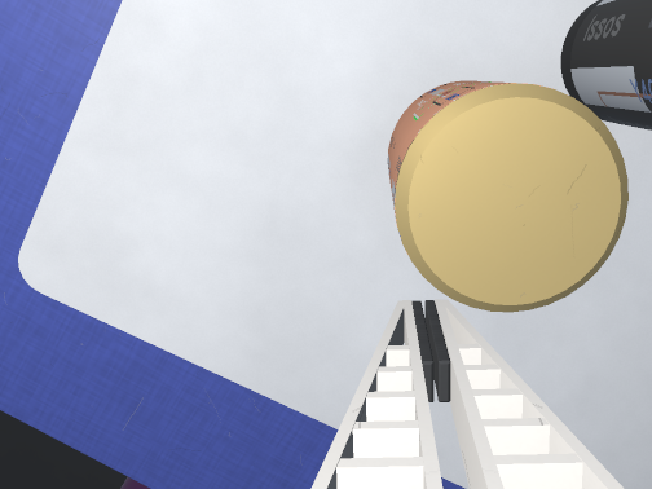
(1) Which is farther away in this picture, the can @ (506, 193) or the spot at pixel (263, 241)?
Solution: Probably the spot at pixel (263, 241).
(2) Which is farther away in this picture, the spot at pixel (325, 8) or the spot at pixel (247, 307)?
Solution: Probably the spot at pixel (247, 307).
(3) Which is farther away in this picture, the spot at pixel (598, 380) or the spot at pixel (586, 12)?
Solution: Probably the spot at pixel (598, 380).
